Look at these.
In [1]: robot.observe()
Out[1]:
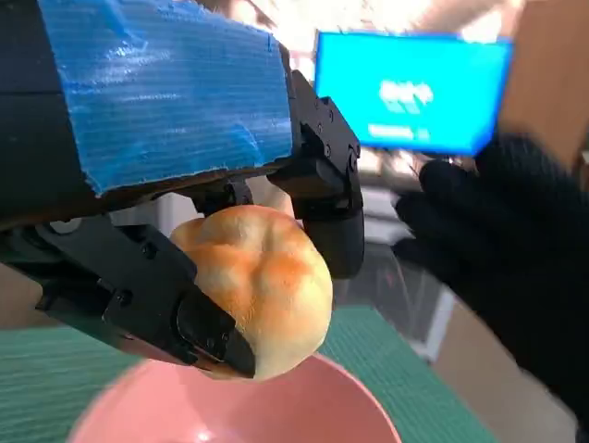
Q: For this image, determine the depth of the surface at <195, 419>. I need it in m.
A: 0.288 m
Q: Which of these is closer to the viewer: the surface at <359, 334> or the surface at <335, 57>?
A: the surface at <359, 334>
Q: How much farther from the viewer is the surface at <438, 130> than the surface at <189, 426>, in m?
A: 0.762 m
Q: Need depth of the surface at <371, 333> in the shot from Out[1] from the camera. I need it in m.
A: 0.484 m
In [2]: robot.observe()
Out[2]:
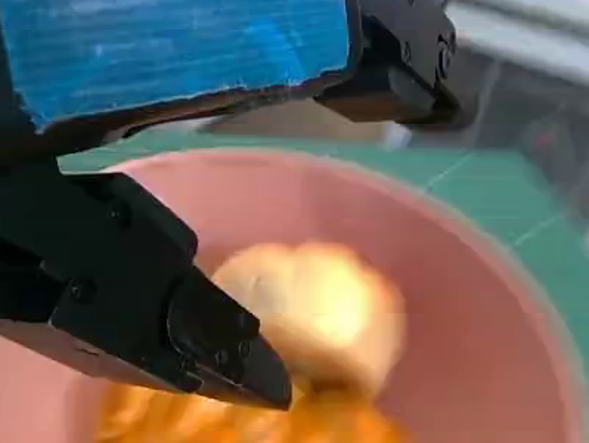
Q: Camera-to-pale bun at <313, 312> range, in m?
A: 0.227 m
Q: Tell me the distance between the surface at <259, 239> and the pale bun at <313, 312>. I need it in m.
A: 0.060 m
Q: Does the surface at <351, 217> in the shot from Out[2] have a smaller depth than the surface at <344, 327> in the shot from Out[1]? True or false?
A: true
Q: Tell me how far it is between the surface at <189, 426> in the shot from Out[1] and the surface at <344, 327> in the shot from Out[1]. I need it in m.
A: 0.258 m
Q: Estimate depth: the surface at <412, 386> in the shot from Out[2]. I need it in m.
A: 0.254 m
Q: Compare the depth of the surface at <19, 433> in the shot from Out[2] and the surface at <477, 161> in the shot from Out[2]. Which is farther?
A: the surface at <477, 161> in the shot from Out[2]
